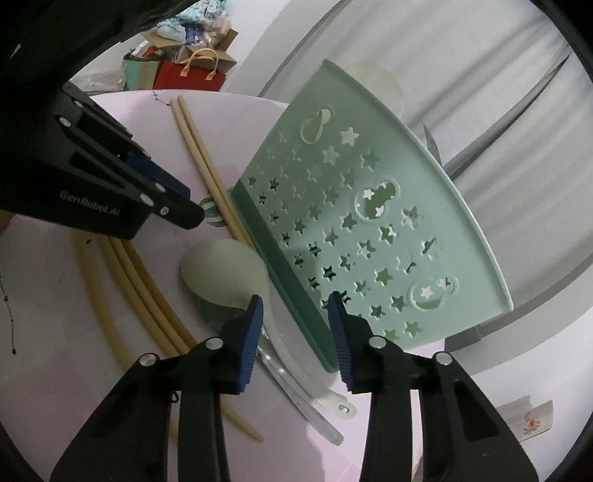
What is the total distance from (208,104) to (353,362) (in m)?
0.390

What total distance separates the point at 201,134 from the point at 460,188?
3.443ft

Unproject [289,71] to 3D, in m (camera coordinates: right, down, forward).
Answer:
(-0.037, -1.051, 1.111)

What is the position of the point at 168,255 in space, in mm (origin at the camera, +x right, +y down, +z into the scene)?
(-101, 8, 164)

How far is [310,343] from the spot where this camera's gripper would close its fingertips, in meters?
0.077

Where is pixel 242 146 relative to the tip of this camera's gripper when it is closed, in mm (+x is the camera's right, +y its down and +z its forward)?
(-77, -176, 171)

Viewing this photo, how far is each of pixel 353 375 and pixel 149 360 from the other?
0.240ft

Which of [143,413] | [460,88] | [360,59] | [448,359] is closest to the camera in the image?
[143,413]

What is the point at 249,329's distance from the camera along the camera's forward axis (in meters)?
0.092

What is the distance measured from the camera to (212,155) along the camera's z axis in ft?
0.844

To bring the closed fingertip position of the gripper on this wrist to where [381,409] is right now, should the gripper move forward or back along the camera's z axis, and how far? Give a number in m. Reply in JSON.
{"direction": "back", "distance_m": 0.082}

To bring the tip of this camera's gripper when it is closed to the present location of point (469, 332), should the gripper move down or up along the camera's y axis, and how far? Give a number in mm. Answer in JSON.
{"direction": "down", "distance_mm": 421}

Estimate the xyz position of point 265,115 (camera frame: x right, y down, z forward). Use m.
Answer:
(-0.058, -0.248, 0.390)

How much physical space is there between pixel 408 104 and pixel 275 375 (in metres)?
1.177

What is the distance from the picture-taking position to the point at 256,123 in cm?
35.8

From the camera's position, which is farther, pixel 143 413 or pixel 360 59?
pixel 360 59

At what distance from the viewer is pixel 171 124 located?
0.786 ft

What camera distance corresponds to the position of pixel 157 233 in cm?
16.5

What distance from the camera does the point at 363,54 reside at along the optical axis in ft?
2.765

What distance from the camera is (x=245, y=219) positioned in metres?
0.205

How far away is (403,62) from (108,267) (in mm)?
1278

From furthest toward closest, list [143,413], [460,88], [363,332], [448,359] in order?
[460,88], [363,332], [448,359], [143,413]

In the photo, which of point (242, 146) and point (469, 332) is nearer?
point (242, 146)

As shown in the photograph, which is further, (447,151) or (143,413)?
(447,151)

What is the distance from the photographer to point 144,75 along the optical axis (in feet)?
2.426

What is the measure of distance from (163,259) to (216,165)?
14.0cm

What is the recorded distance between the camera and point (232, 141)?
0.965 ft
